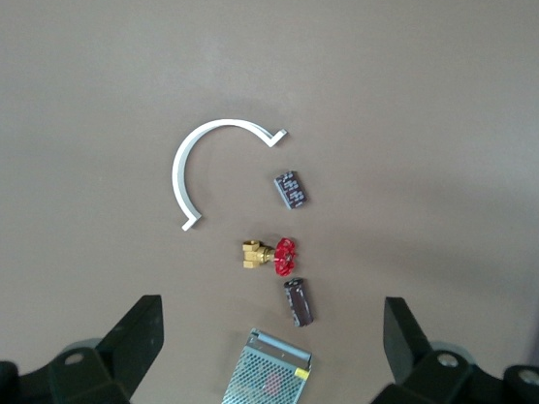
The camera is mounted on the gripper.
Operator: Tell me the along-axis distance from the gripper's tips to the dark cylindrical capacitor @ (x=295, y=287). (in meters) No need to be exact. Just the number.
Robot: 0.35
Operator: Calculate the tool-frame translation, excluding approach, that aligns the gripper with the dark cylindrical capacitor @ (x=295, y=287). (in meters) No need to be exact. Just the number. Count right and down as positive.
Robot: 0.01, 0.13
